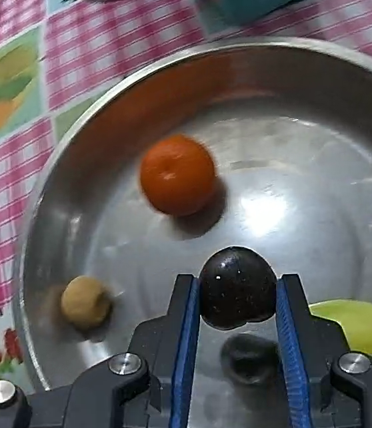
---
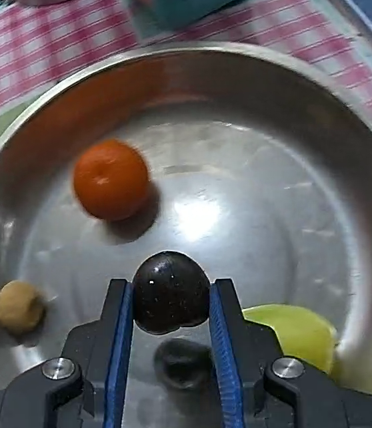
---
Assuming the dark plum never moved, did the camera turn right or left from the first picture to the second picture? right
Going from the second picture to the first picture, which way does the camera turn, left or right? left
